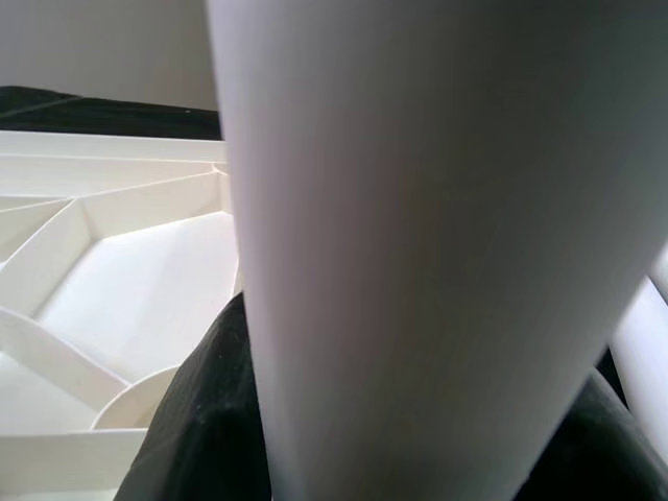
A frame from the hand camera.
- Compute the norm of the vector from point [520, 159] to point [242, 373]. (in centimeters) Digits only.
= 5
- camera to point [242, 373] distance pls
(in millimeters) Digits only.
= 60
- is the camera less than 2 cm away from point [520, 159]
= no
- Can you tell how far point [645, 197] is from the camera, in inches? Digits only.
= 2
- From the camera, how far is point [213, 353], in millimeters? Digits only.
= 64
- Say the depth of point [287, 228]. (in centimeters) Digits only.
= 5
